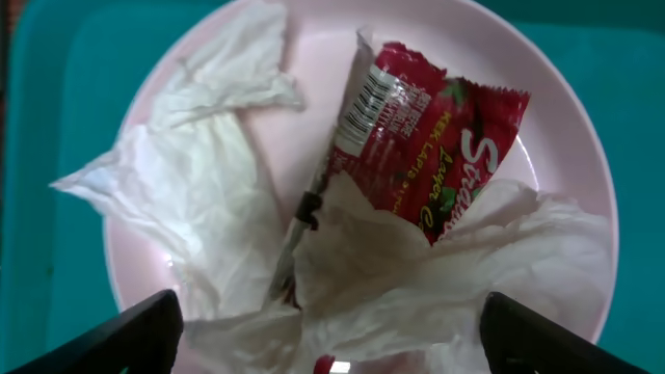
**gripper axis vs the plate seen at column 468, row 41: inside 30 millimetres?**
No

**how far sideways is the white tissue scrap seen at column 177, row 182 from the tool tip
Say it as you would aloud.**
Left: sixty-five millimetres

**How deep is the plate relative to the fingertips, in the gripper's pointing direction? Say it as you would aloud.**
Fifty millimetres

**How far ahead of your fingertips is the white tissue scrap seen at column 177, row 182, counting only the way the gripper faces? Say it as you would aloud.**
Fifty-nine millimetres

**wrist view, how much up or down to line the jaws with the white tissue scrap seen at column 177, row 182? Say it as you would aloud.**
Up: thirteen millimetres

